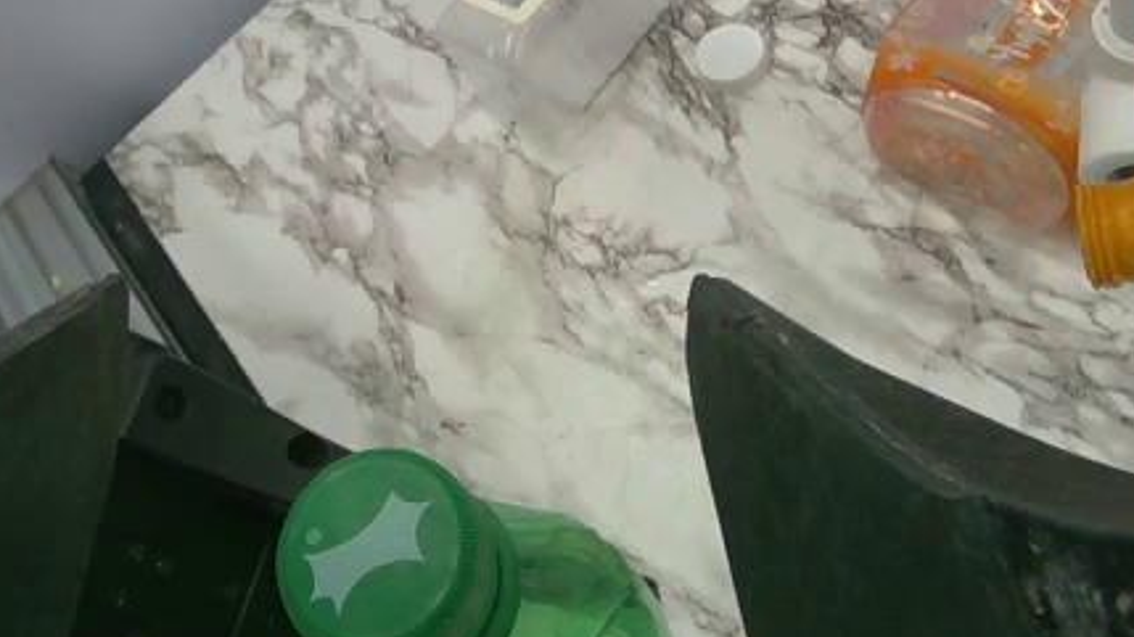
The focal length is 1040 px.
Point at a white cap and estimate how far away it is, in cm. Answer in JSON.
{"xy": [728, 48], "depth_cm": 58.1}
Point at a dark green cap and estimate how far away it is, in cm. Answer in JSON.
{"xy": [389, 569], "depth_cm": 13.5}
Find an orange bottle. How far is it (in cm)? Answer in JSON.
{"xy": [992, 59], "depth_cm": 46.8}
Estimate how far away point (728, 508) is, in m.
0.12
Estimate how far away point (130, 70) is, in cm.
79.4
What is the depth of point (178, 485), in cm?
22.9
